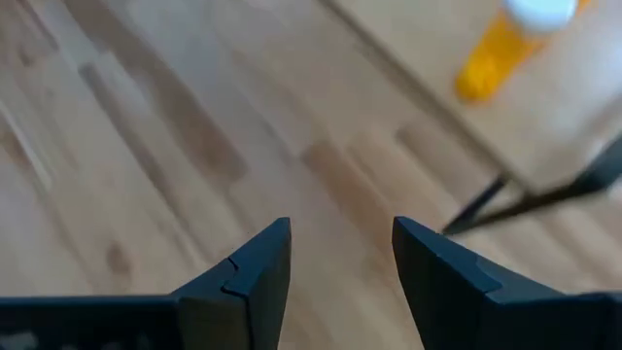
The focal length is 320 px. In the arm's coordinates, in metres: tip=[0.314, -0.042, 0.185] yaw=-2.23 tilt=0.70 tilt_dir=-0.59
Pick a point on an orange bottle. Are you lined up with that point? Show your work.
Orange bottle: pixel (505, 44)
Spot straight below the gripper: (340, 263)
Offset right in the image ≈ 0.074 m
Offset up in the image ≈ 0.085 m
Image right, in the arm's axes = (cos(yaw), sin(yaw)) = (cos(-2.23), sin(-2.23)) = (-0.612, -0.790)
Image up, in the arm's axes = (-sin(yaw), cos(yaw)) = (0.790, -0.612)
Move = offset right × image right + offset up × image up = 0.074 × (-0.612, -0.790) + 0.085 × (0.790, -0.612) = (0.022, -0.110) m
Target = tip + move = (0.314, -0.042) + (0.022, -0.110) = (0.336, -0.152) m
Distance to move = √(0.022² + (-0.110)²) = 0.112 m
Lined up (within 0.02 m)? 0.112 ≥ 0.02, so no
